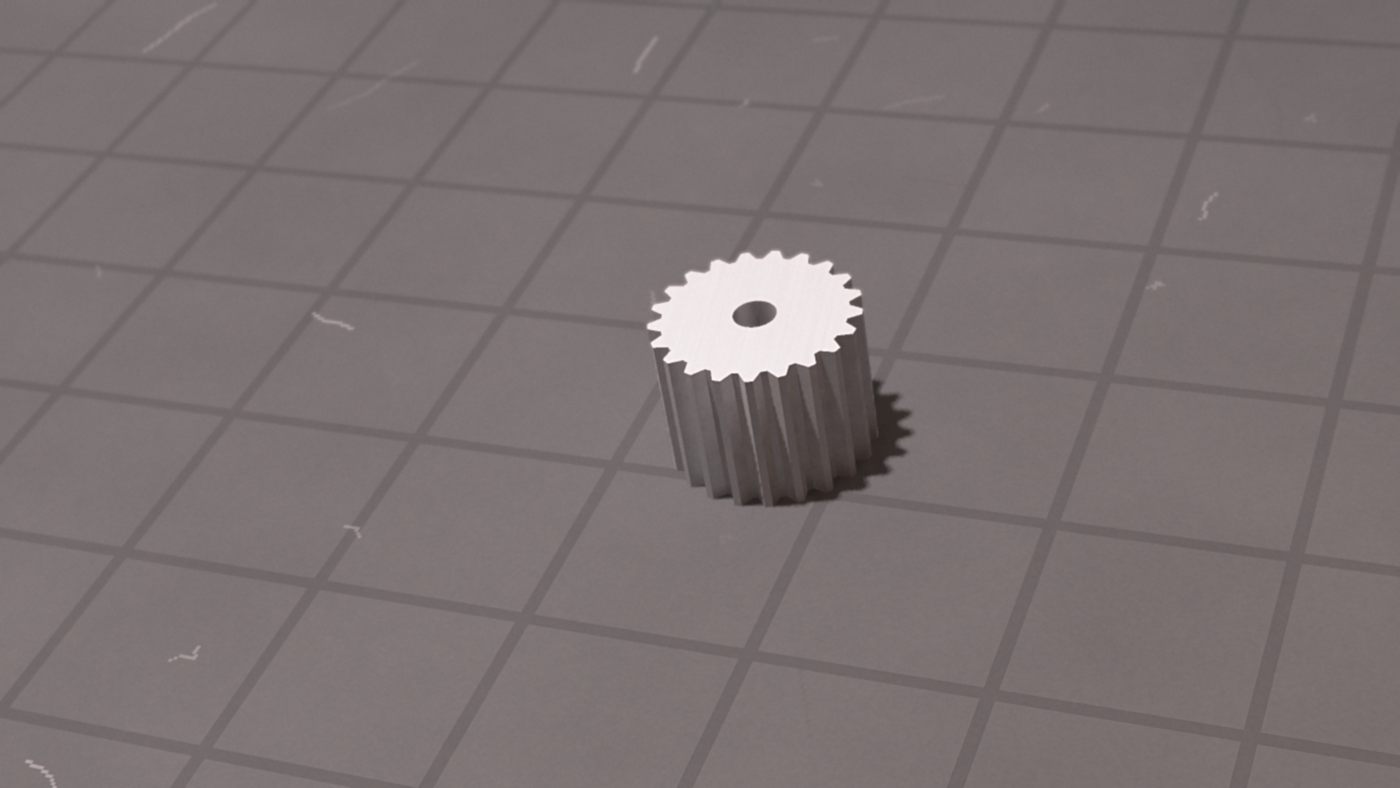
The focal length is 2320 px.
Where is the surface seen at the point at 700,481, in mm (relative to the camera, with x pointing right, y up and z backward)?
(0, -12, -315)

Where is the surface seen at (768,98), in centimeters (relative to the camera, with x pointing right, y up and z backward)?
(1.2, 5.0, -39.1)

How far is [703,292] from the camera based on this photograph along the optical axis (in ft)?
1.027

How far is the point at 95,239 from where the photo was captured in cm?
38.7

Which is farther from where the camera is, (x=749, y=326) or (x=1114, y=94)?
(x=1114, y=94)

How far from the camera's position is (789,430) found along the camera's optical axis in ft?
0.990

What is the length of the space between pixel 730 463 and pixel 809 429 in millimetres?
11

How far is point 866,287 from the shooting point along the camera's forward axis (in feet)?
1.133

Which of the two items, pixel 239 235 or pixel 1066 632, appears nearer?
pixel 1066 632

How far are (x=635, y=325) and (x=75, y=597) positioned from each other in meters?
0.090

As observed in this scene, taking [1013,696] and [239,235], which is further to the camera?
[239,235]

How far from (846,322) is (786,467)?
0.021m

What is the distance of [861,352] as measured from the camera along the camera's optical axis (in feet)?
1.010

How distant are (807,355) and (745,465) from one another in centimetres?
1.9

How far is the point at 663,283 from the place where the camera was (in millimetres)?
354

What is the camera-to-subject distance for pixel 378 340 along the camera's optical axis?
352 millimetres

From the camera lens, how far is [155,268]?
0.377 metres
